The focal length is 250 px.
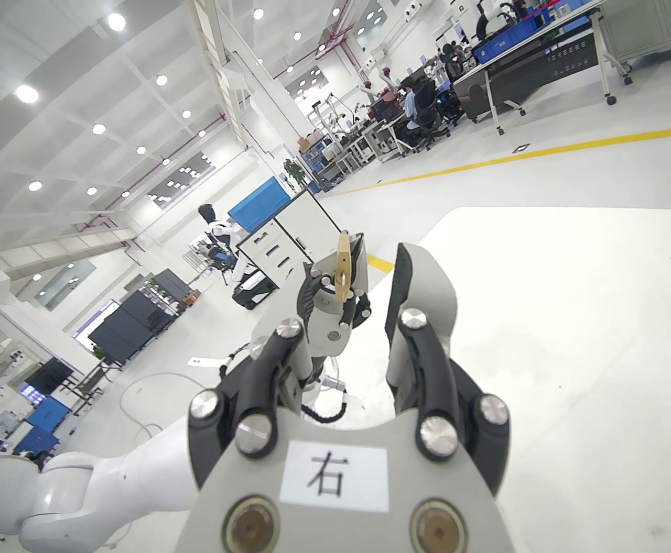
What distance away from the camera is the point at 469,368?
0.32 meters

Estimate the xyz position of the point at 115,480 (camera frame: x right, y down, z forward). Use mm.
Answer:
(-279, 276, 269)

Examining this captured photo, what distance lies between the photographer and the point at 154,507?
269 millimetres

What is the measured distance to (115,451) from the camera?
8.030 feet

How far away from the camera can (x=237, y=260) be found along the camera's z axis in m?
3.16

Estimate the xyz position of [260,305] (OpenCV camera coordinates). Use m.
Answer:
(-1.042, 0.607, 3.409)

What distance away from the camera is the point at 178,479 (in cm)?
25.2

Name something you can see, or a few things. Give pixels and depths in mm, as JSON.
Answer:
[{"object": "brass lock", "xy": [343, 269], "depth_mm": 183}]

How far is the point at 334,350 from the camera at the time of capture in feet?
0.72

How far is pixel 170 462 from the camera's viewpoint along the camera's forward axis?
257 millimetres

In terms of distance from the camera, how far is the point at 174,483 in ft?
0.83
